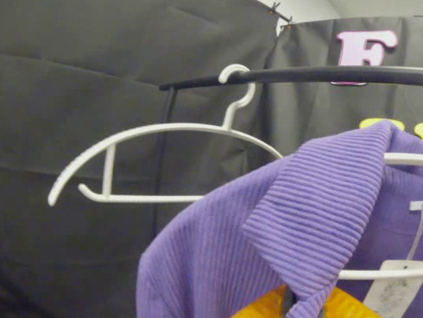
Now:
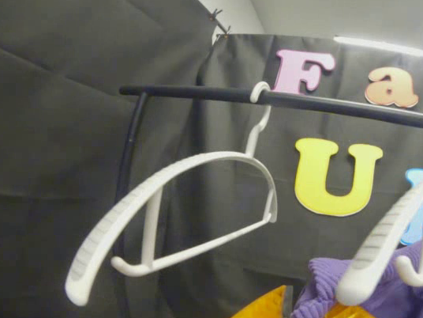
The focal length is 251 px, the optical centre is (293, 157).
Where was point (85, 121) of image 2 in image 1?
[157, 115]
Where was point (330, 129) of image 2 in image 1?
[396, 107]
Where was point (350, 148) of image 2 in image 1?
[417, 127]
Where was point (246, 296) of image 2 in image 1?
hidden
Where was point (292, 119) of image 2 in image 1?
[355, 99]
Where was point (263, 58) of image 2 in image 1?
[325, 43]
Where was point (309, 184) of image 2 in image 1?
hidden
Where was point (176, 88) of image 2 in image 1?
[197, 82]
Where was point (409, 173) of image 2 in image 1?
out of view
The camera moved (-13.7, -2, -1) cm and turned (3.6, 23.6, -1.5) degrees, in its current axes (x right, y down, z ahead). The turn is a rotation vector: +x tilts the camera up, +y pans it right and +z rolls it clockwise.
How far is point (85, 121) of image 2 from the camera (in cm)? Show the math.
Same point in image 1: (157, 115)
Lens distortion: too large to triangulate
Estimated depth ≈ 55.6 cm
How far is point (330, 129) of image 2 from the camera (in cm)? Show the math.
Same point in image 1: (396, 107)
Lens distortion: too large to triangulate
Estimated depth ≈ 94.7 cm
